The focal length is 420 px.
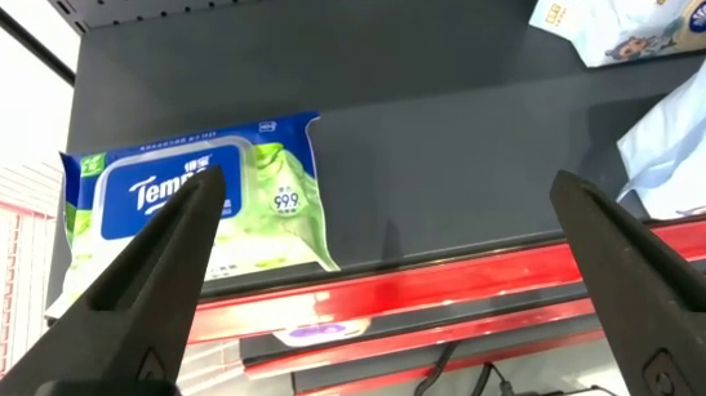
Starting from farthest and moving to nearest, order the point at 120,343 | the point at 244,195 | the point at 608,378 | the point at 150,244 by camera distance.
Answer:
1. the point at 608,378
2. the point at 244,195
3. the point at 150,244
4. the point at 120,343

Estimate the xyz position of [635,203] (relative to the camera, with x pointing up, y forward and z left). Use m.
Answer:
(-0.004, 0.315, -0.211)

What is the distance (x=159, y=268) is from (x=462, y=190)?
10.76 inches

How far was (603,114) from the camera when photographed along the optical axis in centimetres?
34.8

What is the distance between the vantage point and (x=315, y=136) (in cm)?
35.8

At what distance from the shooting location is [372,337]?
2.259 feet

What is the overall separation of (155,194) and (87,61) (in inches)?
8.95

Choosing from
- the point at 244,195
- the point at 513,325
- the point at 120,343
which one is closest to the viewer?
the point at 120,343

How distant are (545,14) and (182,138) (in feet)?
1.060

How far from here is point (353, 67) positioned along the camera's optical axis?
0.386 m

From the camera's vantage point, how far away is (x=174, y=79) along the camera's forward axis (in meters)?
0.399

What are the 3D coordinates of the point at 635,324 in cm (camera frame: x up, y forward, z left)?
(-2.6, 8.6, -5.7)

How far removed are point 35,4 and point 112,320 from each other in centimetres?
83.3

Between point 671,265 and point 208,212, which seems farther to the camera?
point 208,212

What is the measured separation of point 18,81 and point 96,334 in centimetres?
94.3

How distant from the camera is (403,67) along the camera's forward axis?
1.251ft

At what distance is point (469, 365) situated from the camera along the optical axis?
3.528 ft

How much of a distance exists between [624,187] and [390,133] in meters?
0.184

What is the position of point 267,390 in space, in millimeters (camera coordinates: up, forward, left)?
(-512, 1135, 228)

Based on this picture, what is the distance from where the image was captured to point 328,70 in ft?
1.270

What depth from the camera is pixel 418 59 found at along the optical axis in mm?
384

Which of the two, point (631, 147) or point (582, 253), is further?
point (631, 147)

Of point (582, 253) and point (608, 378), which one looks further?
point (608, 378)
